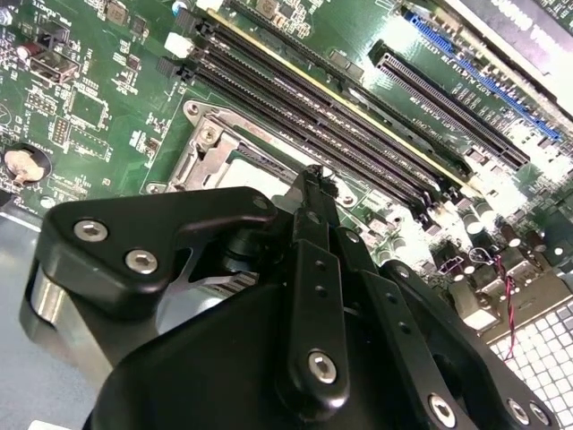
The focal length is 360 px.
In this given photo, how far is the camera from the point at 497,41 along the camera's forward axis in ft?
0.28

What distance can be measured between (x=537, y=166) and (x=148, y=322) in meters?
0.20

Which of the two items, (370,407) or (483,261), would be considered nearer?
(370,407)

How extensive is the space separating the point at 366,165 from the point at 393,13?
7.0 centimetres

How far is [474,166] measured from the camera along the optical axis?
18.0cm

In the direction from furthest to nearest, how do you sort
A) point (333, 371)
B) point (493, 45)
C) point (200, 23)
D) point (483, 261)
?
1. point (483, 261)
2. point (200, 23)
3. point (493, 45)
4. point (333, 371)

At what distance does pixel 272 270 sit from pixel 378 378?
0.140ft

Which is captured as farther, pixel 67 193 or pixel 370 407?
pixel 67 193

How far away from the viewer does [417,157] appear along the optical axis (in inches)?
6.75

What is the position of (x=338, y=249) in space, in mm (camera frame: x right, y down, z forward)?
(17, 12, 116)

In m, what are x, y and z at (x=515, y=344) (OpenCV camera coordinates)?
(0.129, 0.073, 0.196)

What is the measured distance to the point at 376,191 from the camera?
194 millimetres

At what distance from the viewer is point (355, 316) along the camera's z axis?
92 millimetres

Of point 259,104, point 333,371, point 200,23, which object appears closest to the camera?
point 333,371

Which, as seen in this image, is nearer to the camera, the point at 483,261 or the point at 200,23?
the point at 200,23

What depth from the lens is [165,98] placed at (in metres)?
0.17

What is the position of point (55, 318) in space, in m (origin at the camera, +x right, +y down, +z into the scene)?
(-0.048, 0.022, 0.073)

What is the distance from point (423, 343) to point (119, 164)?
176mm

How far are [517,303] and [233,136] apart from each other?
7.39 inches

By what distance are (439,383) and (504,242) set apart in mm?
167

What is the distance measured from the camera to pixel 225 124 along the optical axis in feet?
0.57

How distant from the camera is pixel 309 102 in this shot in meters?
0.17

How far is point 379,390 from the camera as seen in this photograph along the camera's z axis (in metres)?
0.07
